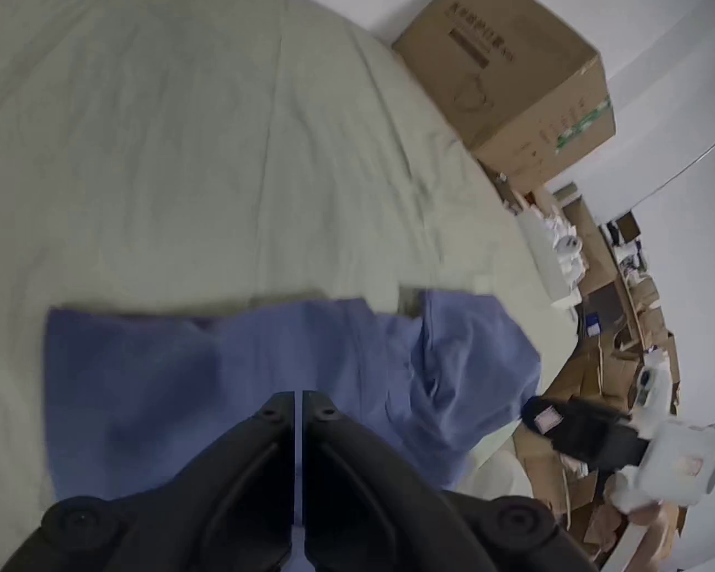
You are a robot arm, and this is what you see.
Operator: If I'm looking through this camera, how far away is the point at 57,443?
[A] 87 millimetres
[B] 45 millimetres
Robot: A
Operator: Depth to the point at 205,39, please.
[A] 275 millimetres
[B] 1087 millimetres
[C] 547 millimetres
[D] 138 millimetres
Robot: A
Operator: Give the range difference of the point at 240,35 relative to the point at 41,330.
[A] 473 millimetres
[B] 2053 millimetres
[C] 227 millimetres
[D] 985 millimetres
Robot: C
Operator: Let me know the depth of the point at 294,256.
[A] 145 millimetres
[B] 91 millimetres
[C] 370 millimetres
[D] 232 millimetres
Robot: D
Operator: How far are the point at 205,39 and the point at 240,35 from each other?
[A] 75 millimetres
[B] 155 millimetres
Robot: A
